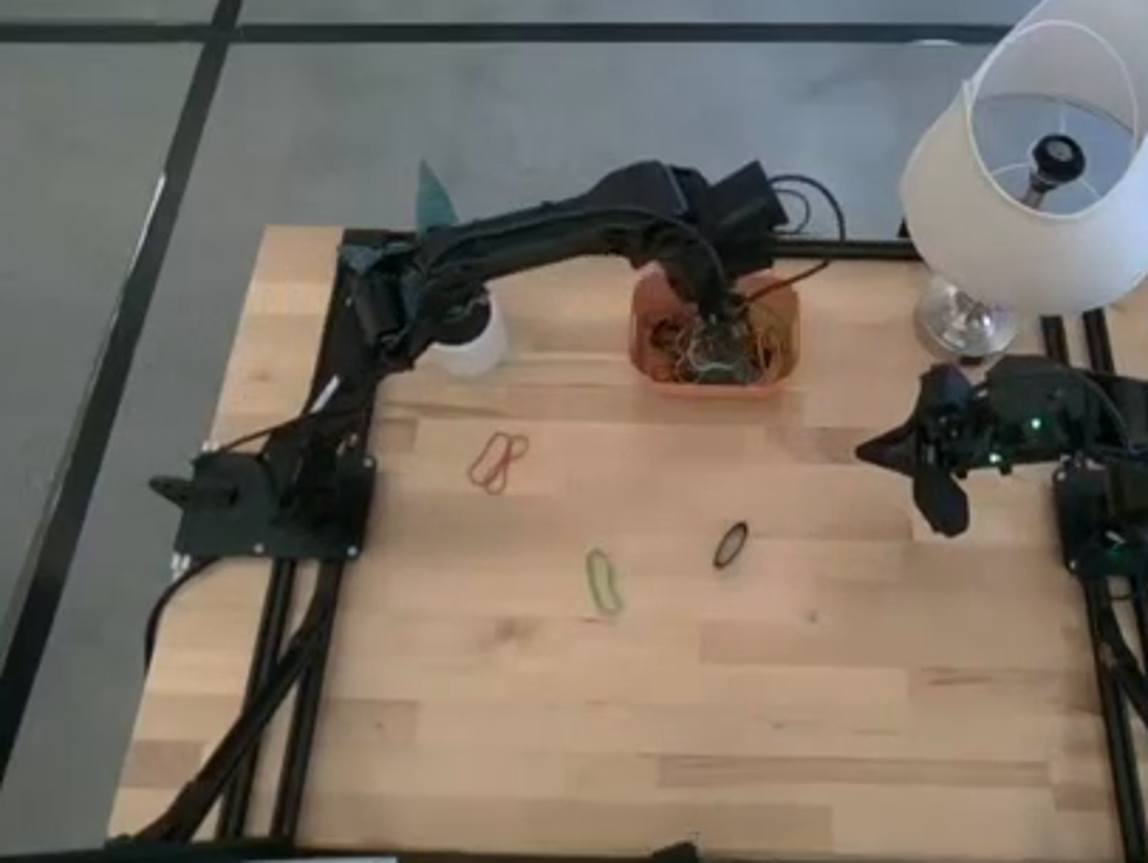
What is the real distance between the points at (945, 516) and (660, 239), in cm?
35.1
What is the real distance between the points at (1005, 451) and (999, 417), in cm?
3.1
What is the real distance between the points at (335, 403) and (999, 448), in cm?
61.0
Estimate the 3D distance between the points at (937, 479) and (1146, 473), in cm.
25.9
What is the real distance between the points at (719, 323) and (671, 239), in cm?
15.7
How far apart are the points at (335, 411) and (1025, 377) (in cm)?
61.7
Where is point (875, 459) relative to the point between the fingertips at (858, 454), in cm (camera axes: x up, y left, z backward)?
-0.5, -1.4, 1.4
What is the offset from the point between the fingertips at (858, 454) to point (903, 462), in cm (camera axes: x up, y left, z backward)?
-0.6, -3.9, 2.8
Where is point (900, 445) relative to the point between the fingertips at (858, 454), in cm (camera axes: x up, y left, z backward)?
1.1, -3.4, 3.8
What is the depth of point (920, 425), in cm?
87.4
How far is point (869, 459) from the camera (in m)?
0.90
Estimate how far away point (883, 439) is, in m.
0.89
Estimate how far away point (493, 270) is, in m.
0.75
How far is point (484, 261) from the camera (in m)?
0.73
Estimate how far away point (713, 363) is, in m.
0.92
